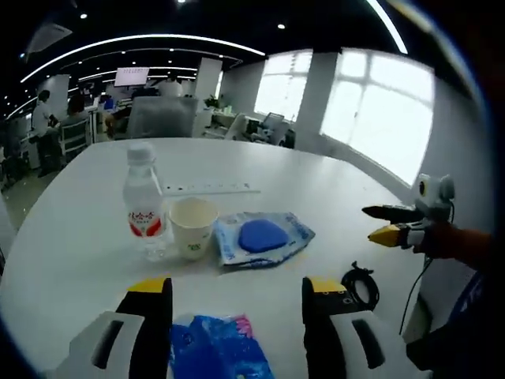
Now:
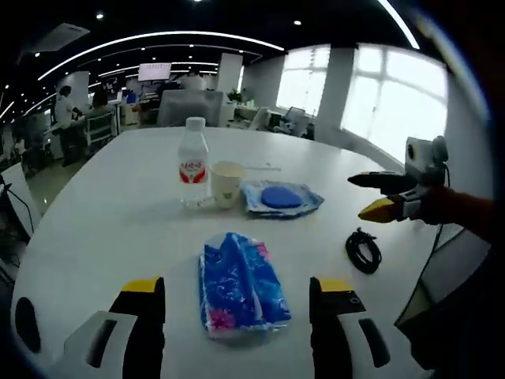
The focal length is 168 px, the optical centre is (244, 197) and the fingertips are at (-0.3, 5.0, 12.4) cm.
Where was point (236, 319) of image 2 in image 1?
out of view
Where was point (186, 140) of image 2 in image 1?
[132, 177]
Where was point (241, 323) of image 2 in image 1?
out of view
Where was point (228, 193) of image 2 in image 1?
[195, 245]
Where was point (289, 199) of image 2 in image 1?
[274, 237]
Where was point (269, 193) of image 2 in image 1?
[248, 232]
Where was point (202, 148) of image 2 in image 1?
[153, 189]
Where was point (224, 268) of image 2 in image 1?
[196, 357]
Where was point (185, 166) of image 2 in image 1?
[133, 217]
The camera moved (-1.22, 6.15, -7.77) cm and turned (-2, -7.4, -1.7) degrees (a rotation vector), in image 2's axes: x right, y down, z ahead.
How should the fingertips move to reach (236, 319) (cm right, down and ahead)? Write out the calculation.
Same point in image 1: out of view, so can't triangulate
Depth by eye ~ 15.1 cm
Right of the camera ~ -1.0 cm
Down from the camera ~ 13.6 cm
From the fingertips = (right, down, depth) - fingertips = (-1.0, 13.6, 15.1) - (-0.3, 5.0, 12.4) = (-0.7, 8.6, 2.7) cm
Between the fingers? no
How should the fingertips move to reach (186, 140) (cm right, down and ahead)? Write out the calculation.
Same point in image 1: (132, 177)
Lens distortion: too large to triangulate
Depth by eye ~ 26.4 cm
Right of the camera ~ -10.0 cm
Down from the camera ~ -9.9 cm
From the fingertips = (right, down, depth) - fingertips = (-10.0, -9.9, 26.4) - (-0.3, 5.0, 12.4) = (-9.7, -14.9, 14.0) cm
Between the fingers? no
